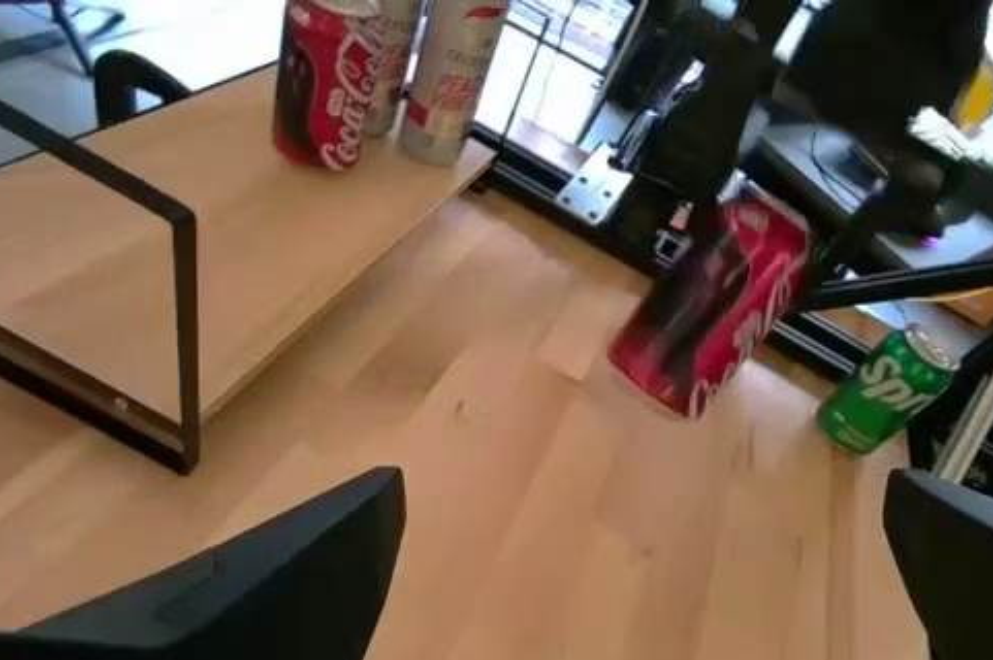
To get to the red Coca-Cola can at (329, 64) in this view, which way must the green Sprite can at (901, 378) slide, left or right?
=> left
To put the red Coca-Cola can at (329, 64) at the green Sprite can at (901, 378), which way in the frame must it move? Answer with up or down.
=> down
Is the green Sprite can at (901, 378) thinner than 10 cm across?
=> Yes.
